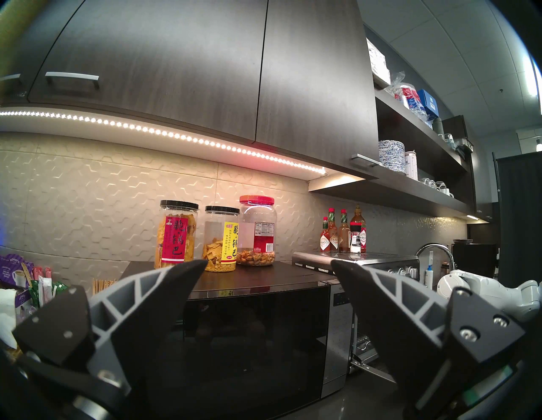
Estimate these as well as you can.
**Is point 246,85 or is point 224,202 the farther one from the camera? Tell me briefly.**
Point 224,202 lies farther out.

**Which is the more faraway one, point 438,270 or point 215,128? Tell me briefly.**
Point 438,270 is the farther one.

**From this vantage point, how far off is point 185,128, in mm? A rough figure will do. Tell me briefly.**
Its depth is about 391mm.

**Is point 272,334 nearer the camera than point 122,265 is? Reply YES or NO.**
YES.

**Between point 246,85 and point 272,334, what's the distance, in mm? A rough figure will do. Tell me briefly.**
Best guess: 520mm.

